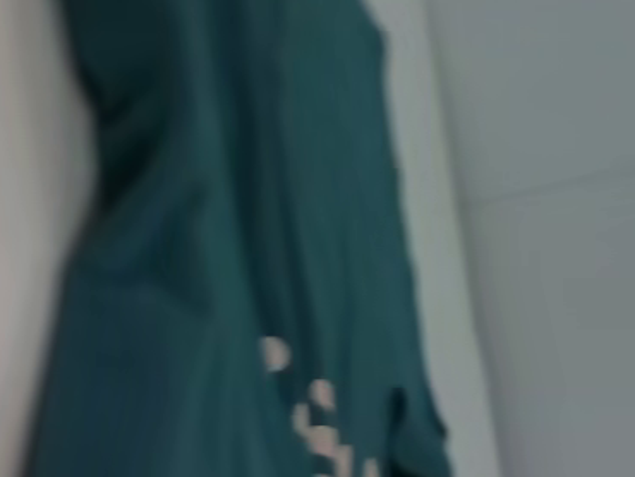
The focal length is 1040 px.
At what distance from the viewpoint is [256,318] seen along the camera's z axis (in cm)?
38.1

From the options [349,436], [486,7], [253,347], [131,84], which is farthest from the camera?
[486,7]

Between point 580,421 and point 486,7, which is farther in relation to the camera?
point 486,7

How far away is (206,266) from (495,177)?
3.049ft

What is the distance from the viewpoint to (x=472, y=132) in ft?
4.042

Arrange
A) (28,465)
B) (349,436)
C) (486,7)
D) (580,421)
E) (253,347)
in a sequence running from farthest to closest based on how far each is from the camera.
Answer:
(486,7) > (580,421) > (349,436) > (253,347) > (28,465)

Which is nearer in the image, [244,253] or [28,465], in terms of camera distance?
[28,465]

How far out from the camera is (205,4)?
41.9cm

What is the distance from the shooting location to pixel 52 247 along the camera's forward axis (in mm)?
262

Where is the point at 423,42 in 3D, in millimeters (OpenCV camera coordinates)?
(122, -228, 1212)

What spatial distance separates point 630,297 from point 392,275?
475 mm

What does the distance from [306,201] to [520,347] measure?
632 millimetres

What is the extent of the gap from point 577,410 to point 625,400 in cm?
4.7

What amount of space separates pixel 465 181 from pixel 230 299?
2.878 feet

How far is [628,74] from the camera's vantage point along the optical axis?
1.198 m

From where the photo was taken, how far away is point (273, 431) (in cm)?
34.9

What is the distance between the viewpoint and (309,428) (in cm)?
40.0

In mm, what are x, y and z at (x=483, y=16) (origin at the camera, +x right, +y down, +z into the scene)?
(208, -280, 1314)

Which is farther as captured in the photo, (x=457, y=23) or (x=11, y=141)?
(x=457, y=23)

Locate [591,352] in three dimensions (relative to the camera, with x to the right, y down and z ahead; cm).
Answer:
(27.7, 11.6, 104.6)

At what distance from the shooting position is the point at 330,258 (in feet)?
1.708

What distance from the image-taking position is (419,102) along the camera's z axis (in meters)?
1.057

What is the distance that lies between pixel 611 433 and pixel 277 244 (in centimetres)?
68.9
